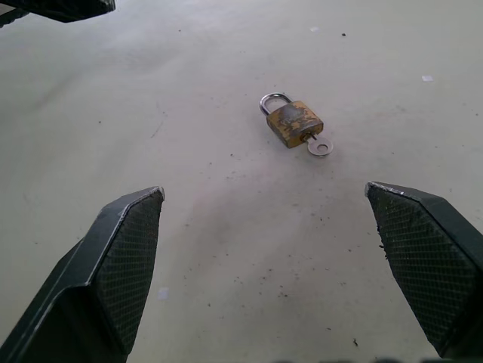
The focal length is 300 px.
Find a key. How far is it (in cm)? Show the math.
Position in the image: (318, 144)
Opposite edges: (306, 139), (330, 152)
Size in the image = √((330 − 306)² + (152 − 139)²) = 27 px
Physical size ≈ 1.5 cm
Depth = focal length × physical size / size in the image = 300 × 1.5 / 27 = 16.7 cm
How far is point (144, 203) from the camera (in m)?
0.084
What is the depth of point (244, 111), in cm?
19.0
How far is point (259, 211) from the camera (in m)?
0.145
